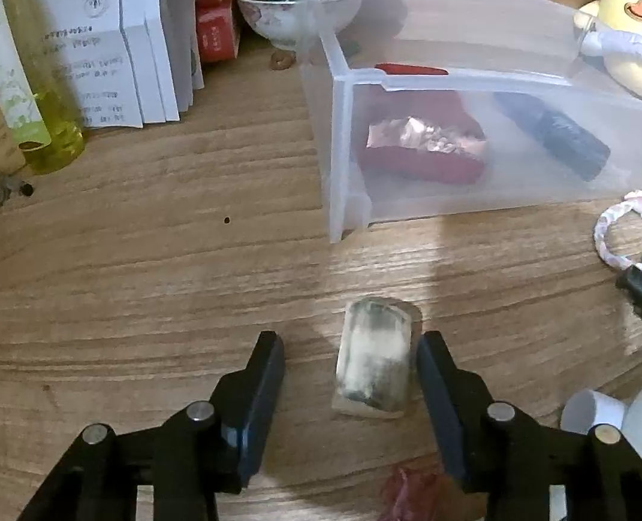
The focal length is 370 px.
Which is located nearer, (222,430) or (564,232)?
(222,430)

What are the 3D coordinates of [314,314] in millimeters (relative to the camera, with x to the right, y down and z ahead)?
(-3, 21, 140)

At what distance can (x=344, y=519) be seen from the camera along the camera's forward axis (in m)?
0.098

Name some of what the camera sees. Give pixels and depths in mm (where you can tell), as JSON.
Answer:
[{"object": "dark tube", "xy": [552, 135], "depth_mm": 123}, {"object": "red pouch", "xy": [421, 149], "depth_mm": 123}, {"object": "clear bin", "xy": [345, 149]}, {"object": "small block", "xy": [373, 359], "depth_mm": 118}]

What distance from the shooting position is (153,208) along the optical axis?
0.172 meters

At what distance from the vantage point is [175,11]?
16.5 centimetres

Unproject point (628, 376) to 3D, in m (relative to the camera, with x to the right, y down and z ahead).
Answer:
(0.136, 0.054, 0.116)

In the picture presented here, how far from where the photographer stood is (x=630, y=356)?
0.121 metres

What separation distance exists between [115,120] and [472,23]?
0.859 ft

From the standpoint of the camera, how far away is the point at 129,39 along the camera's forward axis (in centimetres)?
15.6

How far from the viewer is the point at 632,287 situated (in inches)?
4.59

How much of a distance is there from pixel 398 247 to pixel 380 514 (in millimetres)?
107

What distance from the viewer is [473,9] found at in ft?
0.676

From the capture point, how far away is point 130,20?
0.146 meters

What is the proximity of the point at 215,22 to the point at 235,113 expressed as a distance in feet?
0.240

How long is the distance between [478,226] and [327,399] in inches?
4.17

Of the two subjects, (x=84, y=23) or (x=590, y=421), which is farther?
(x=84, y=23)

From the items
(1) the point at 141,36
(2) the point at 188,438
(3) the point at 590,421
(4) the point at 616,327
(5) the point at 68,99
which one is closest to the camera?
(2) the point at 188,438
